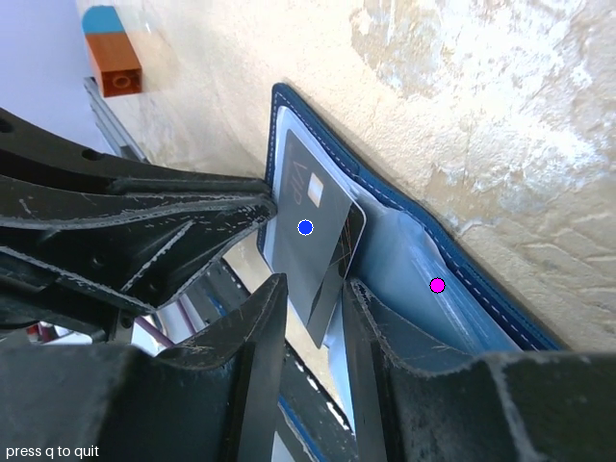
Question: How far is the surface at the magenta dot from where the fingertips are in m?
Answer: 0.059m

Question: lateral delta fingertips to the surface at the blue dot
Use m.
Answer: 0.003m left

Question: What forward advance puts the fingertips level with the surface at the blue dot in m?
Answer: 0.019m

